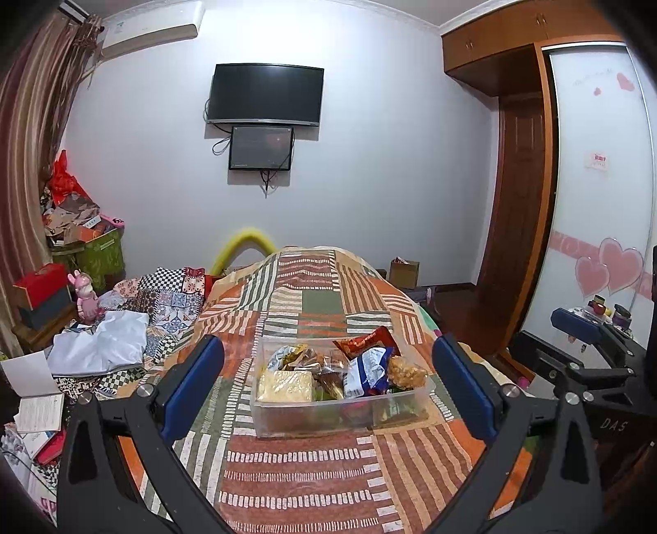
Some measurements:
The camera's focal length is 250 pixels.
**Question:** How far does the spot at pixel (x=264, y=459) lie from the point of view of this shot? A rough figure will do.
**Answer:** The spot at pixel (x=264, y=459) sits about 25cm away.

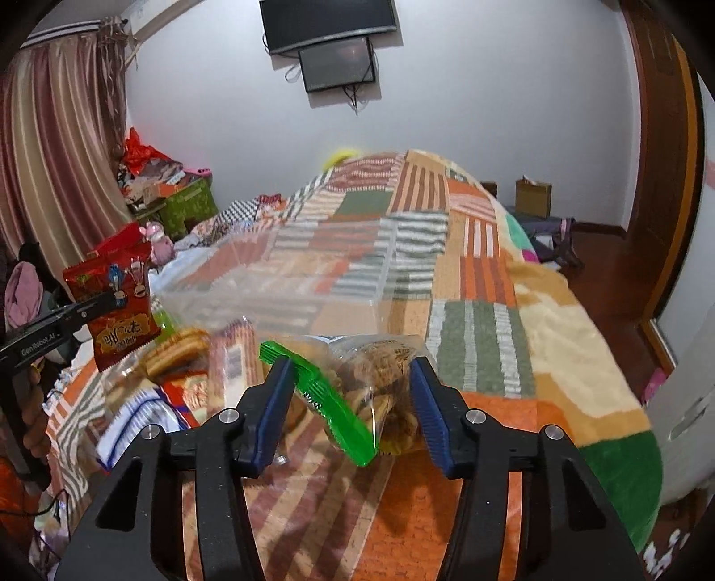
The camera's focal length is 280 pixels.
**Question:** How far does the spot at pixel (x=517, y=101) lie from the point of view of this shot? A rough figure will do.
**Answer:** The spot at pixel (x=517, y=101) sits about 107cm away.

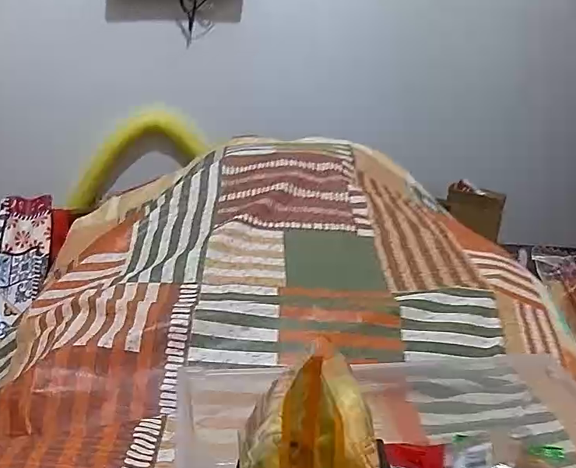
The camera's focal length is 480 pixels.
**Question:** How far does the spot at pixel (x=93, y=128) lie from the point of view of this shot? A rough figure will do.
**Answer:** The spot at pixel (x=93, y=128) sits about 144cm away.

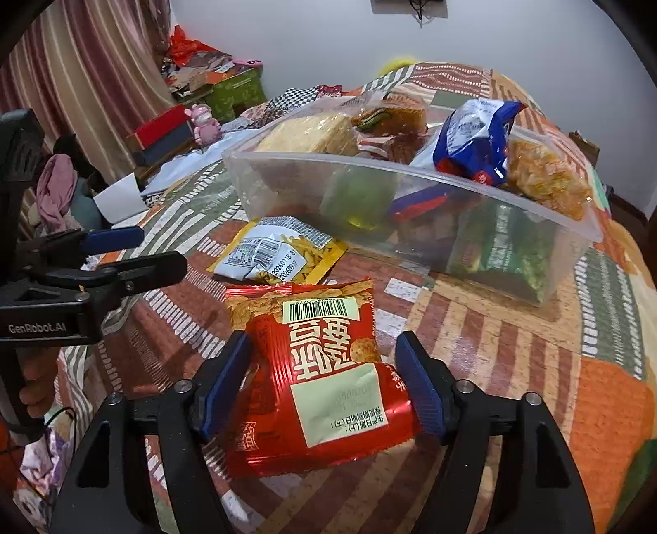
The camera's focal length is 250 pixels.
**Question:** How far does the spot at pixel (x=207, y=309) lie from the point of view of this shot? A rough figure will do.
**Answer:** The spot at pixel (x=207, y=309) sits about 16cm away.

